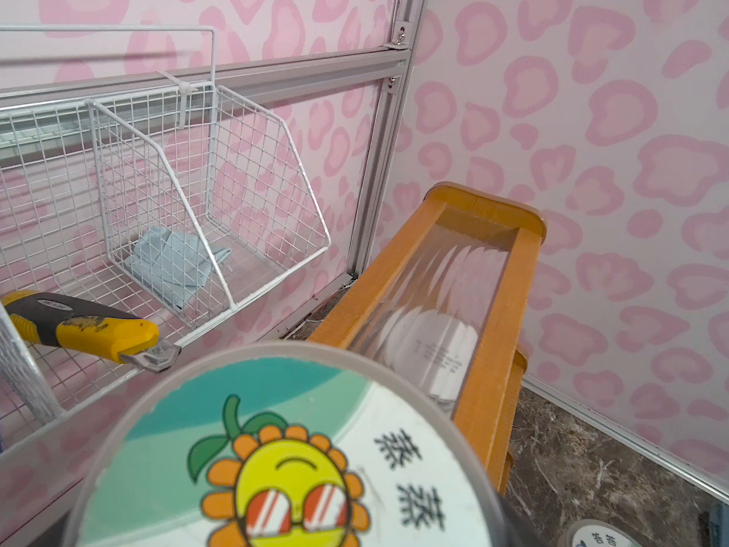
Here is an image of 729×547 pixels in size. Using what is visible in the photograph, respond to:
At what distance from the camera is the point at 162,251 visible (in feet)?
1.014

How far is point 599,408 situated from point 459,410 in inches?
24.53

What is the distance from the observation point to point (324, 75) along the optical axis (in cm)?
43.8

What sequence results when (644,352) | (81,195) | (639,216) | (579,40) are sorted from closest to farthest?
(81,195)
(579,40)
(639,216)
(644,352)

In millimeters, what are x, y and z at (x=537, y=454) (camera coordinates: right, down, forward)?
(218, 223, 562)

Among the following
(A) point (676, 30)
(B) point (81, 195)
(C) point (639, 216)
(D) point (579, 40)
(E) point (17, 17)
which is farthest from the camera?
(C) point (639, 216)

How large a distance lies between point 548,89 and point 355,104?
0.829 ft

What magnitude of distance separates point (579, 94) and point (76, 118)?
57.7 cm

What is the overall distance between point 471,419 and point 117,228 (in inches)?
12.10

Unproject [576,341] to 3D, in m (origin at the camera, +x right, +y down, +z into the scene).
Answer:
(0.325, 0.102, 0.695)

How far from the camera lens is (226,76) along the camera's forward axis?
0.313m

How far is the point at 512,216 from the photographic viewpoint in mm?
377

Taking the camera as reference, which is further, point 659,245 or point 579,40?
point 659,245

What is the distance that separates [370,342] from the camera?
0.758 feet

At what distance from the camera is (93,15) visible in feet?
0.788

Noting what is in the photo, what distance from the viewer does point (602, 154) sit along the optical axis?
0.579 metres

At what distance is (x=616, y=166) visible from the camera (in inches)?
22.79

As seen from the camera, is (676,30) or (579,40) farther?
(579,40)

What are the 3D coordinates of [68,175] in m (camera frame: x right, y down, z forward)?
(-0.224, -0.070, 0.258)

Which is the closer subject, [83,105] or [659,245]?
[83,105]

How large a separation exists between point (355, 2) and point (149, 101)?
1.097 ft

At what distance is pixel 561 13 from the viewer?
535 millimetres

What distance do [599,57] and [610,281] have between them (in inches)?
11.13
